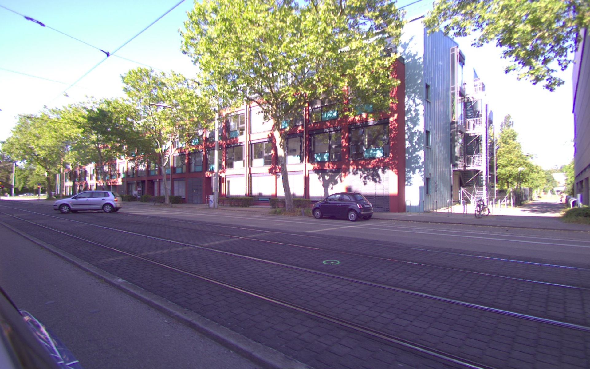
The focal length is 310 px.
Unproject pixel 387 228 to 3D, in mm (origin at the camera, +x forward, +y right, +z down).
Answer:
(12792, 4034, 1829)

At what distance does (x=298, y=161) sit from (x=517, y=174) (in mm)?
31441

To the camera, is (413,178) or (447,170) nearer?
(413,178)

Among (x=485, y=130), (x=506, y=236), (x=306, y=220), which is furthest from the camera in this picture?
(x=485, y=130)

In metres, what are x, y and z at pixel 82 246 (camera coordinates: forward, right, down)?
(7.79, -5.29, 1.56)

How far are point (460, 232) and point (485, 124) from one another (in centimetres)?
2129

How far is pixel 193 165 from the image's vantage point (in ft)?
141

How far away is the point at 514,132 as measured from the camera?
41.4 metres

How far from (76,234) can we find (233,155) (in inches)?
1123

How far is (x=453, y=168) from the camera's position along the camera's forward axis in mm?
25680

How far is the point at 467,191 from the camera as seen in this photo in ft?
107

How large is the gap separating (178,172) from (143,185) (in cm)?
1102

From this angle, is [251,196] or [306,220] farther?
[251,196]

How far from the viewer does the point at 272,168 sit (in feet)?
91.7

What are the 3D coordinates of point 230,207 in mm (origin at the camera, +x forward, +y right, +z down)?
(29334, -5742, 2199)

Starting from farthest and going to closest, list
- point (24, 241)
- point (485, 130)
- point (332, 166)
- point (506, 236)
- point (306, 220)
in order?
1. point (485, 130)
2. point (332, 166)
3. point (306, 220)
4. point (506, 236)
5. point (24, 241)

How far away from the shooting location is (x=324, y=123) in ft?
79.1

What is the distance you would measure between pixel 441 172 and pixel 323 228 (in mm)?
15093

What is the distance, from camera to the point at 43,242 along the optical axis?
8.59 metres

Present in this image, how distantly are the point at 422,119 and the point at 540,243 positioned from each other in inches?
525

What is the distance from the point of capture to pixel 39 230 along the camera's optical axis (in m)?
11.4

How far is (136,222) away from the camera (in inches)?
558

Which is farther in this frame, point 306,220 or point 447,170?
point 447,170
